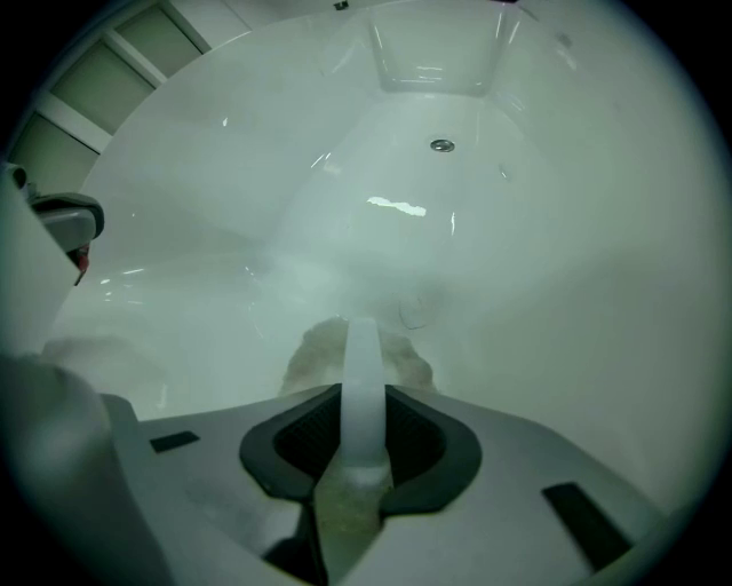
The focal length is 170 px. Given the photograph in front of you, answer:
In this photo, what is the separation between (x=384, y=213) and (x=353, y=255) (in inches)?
4.54

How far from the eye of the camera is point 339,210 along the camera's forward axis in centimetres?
38.2

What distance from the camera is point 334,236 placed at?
366 mm

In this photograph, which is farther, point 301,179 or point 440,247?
point 301,179

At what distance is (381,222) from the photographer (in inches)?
13.45

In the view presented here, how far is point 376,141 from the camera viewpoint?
419mm

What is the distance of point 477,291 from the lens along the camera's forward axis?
0.26m

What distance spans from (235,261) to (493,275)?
0.56m

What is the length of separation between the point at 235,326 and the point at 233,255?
0.18 meters

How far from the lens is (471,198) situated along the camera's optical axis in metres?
0.30

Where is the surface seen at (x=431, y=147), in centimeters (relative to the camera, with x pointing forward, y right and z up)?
(36.0, 17.4, 40.9)

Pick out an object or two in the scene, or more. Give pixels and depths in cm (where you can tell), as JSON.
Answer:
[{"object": "small round metal fitting", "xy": [443, 144], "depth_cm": 35.2}, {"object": "pale cloth", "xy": [305, 353]}]

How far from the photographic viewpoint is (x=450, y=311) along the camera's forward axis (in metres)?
0.26

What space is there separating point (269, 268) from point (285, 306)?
0.12m

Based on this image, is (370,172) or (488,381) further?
(370,172)

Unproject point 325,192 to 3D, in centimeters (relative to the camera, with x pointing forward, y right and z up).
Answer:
(41.2, -11.1, 28.4)

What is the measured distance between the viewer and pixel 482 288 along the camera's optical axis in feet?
0.83

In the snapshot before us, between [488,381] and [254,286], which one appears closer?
[488,381]
